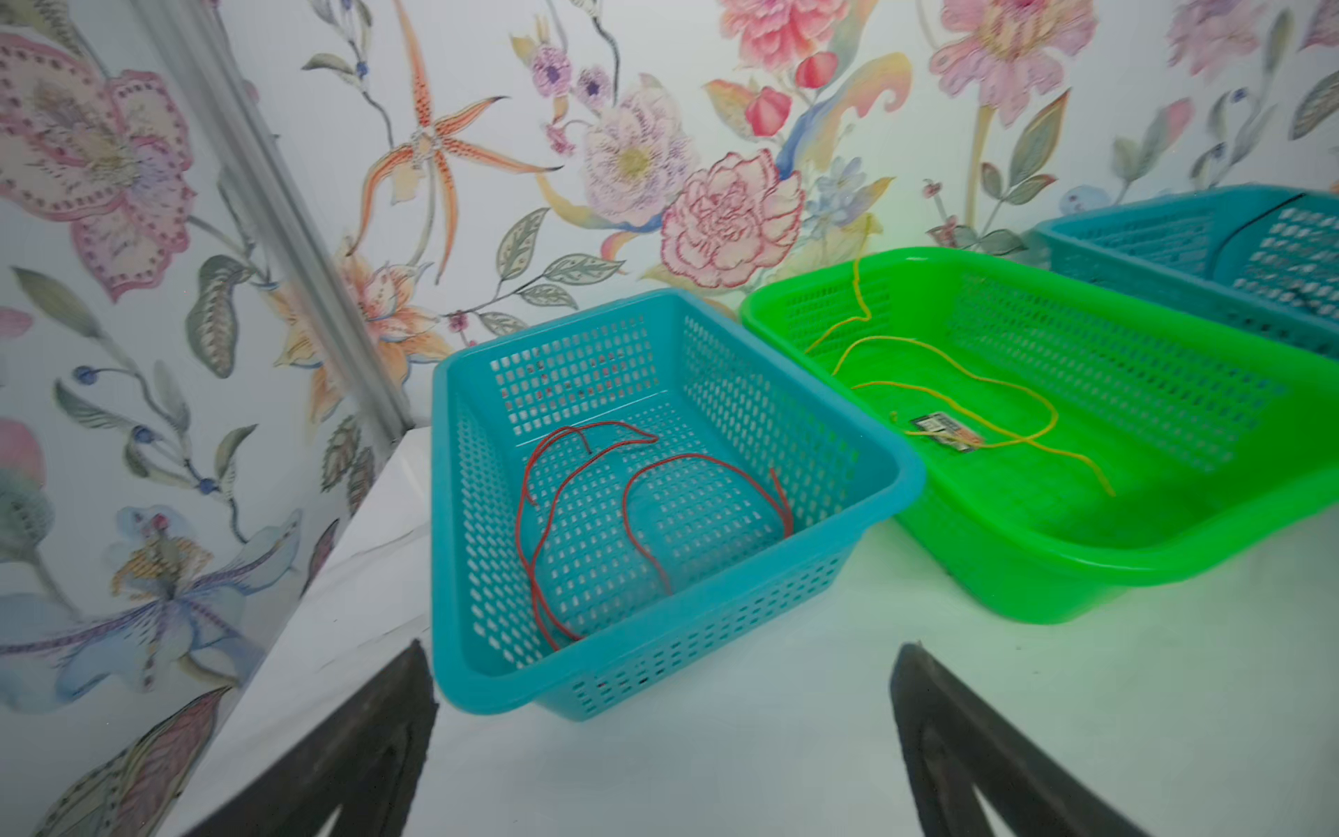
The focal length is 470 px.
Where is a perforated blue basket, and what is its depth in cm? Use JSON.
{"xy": [648, 361], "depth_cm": 52.1}
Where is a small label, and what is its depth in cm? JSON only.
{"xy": [959, 437], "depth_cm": 40.3}
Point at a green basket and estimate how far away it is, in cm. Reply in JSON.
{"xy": [1197, 408], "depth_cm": 32.8}
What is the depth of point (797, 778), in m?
0.24
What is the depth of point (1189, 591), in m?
0.28
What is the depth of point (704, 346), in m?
0.46
